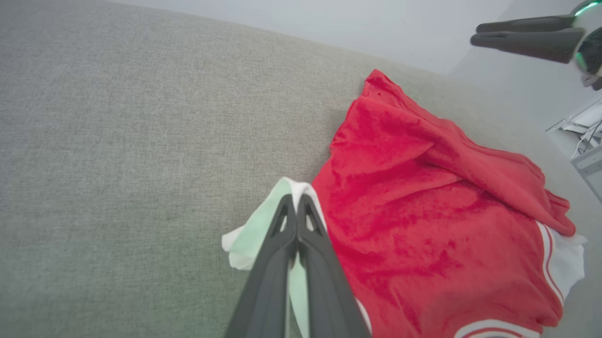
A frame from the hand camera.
estimated depth of point (65, 109) = 19cm
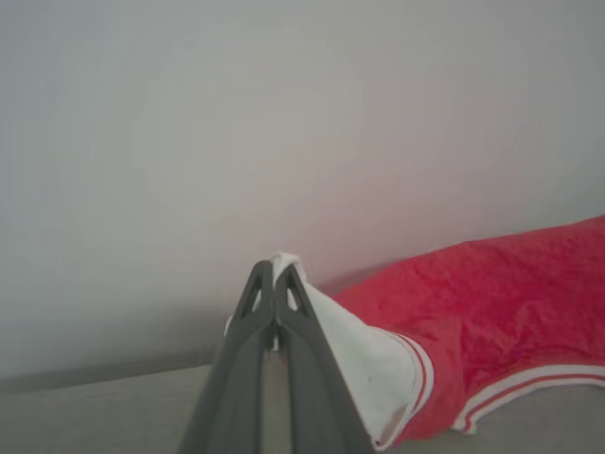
estimated depth of point (316, 205) = 26cm
